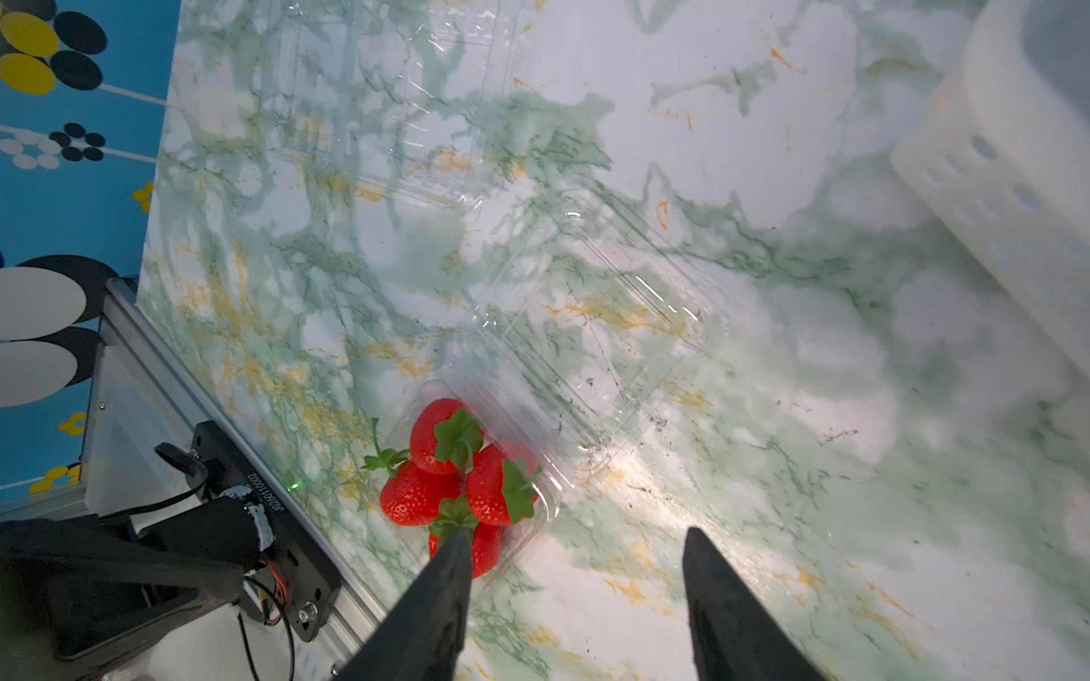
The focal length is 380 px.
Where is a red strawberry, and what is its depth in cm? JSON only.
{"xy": [490, 540], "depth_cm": 21.2}
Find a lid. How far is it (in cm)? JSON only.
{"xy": [592, 322], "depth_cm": 19.4}
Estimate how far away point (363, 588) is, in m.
0.284
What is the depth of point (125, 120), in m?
0.359
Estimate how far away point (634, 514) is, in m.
0.193
